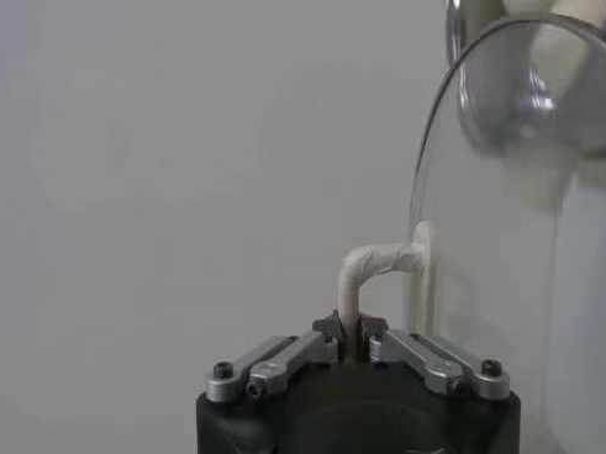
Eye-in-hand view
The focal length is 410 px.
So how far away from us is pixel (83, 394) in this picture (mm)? Roughly 601 mm from the viewpoint.
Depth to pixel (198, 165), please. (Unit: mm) Estimated at 576 mm.
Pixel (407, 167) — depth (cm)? Depth: 56.4 cm.
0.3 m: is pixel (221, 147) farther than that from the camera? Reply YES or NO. YES
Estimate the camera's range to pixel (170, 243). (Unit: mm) It's 586 mm away.
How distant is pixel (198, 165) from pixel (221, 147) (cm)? Around 4.2 cm, point to point.
